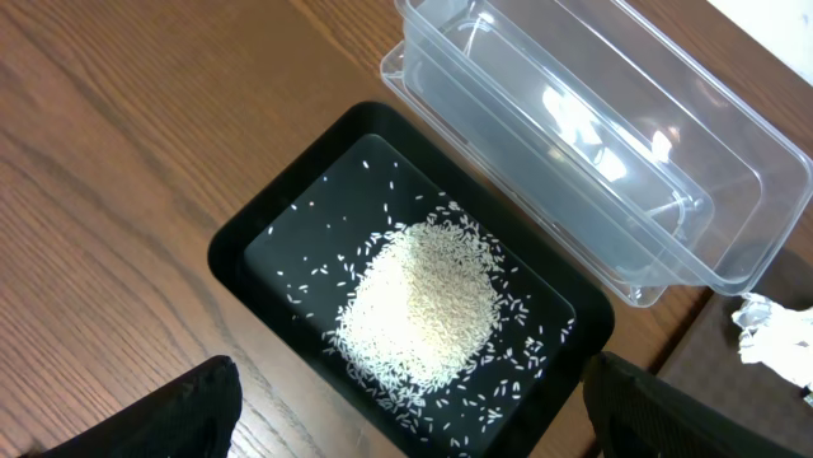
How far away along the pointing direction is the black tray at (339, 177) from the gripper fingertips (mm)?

Only counting the approach direction, the black tray is forward of the fingertip plane by 269mm.

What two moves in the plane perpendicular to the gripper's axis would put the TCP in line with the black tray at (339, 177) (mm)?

To line the gripper up with the black tray at (339, 177) in its own frame, it should move 61mm left and 44mm down.

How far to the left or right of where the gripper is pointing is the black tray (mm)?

To be in line with the black tray, the fingertips should slide 61mm left.

